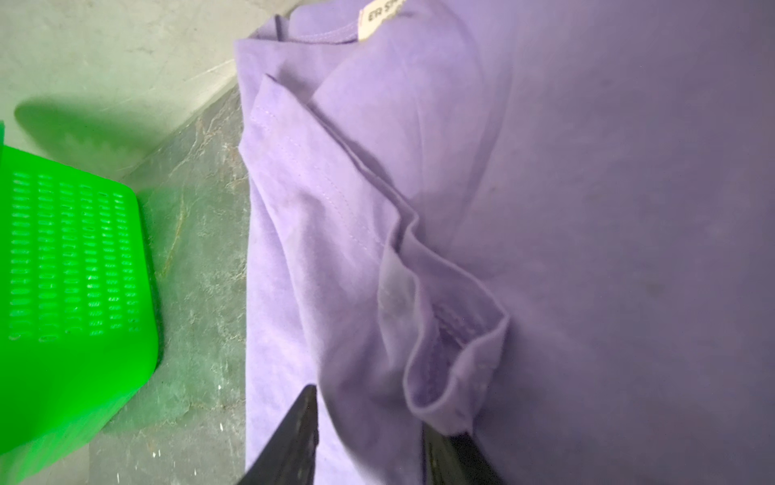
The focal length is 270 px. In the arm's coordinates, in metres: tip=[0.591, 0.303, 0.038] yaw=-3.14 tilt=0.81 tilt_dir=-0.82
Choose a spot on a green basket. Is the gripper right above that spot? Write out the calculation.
Green basket: at (79, 336)
Where the gripper would land: (396, 379)
Error right in the picture: about -0.231 m
Error up in the picture: about -0.003 m
Picture right, in the arm's axes = (cos(yaw), sin(yaw)) = (cos(-3.14), sin(-3.14)) = (-1.000, -0.002)
Picture up, in the arm's axes = (-sin(yaw), cos(yaw)) = (0.002, -1.000)
Move = error right * picture right + error up * picture up = -0.231 * (-1.000, -0.002) + (-0.003) * (0.002, -1.000) = (0.231, 0.003) m
New position = tip + move = (0.591, 0.303) + (0.231, 0.003) = (0.822, 0.306) m
Length of the move = sqrt(0.231^2 + 0.003^2) = 0.231 m
Lined up (within 0.02 m)? 0.231 >= 0.02, so no
